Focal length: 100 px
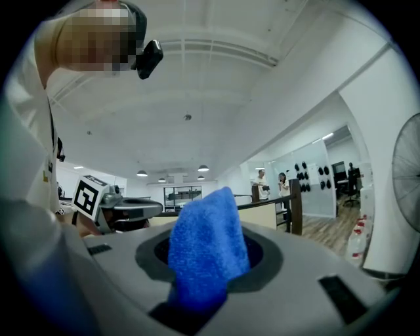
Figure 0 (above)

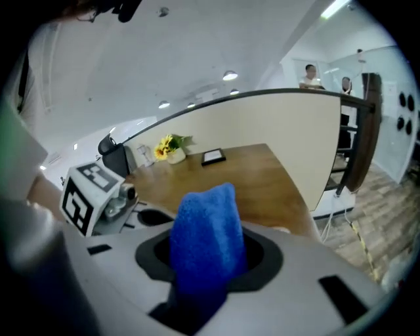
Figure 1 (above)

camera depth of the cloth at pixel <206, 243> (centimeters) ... 6
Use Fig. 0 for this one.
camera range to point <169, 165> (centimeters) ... 609
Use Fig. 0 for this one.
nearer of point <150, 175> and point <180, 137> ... point <180, 137>
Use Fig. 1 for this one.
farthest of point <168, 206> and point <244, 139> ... point <244, 139>
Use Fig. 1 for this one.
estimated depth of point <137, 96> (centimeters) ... 329
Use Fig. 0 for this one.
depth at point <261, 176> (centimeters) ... 297
